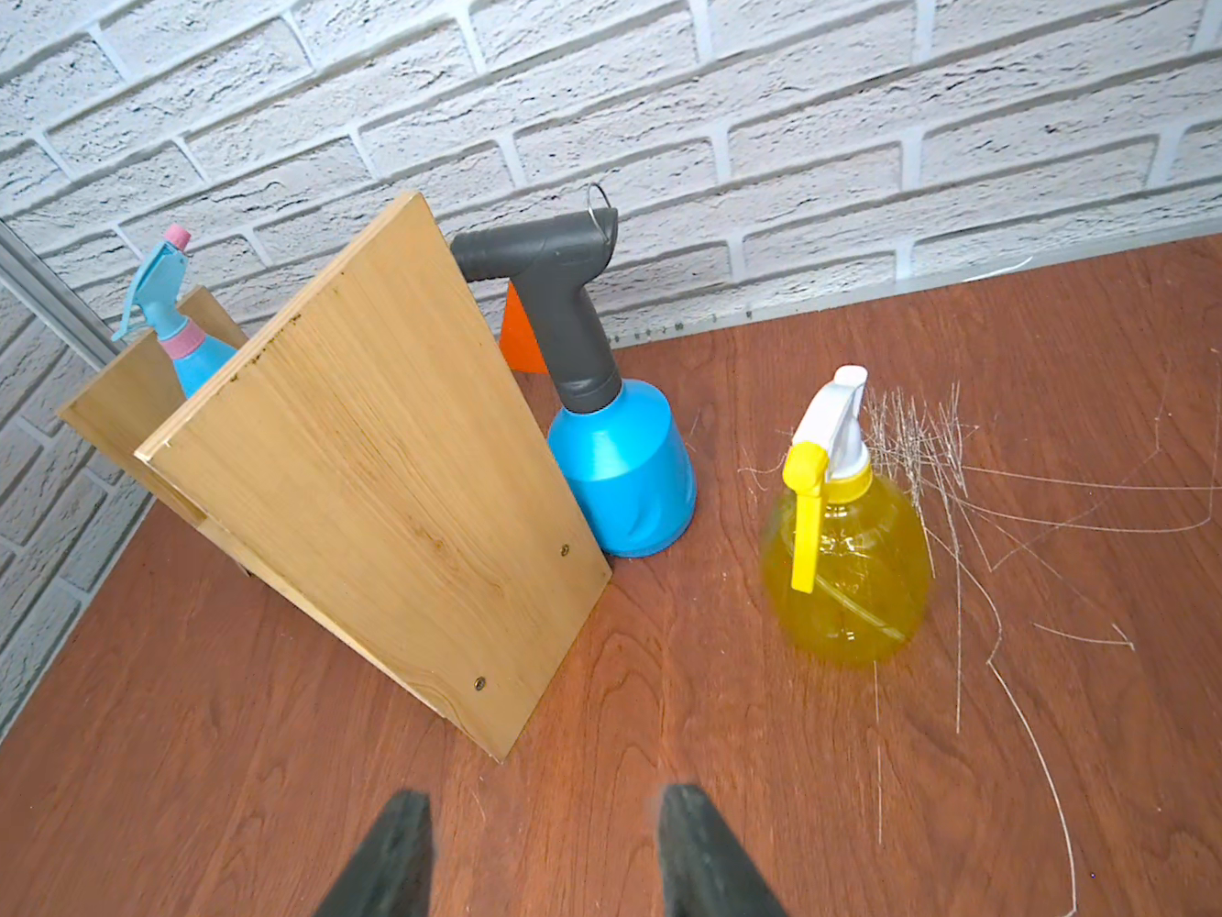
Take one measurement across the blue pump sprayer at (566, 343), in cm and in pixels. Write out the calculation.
Real size ≈ 23.5 cm
Edge pixels: (531, 222), (630, 557)
Size in the image = sqrt((630 - 531)^2 + (557 - 222)^2) = 349 px
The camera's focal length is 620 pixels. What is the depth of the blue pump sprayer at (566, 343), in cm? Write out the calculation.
Depth = focal length * real size / size in the image = 620 * 23.5 / 349 = 41.7 cm
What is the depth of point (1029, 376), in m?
0.456
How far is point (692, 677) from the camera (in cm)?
41.1
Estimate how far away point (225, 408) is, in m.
0.226
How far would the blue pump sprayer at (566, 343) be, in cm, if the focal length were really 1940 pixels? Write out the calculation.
Depth = focal length * real size / size in the image = 1940 * 23.5 / 349 = 130.6 cm
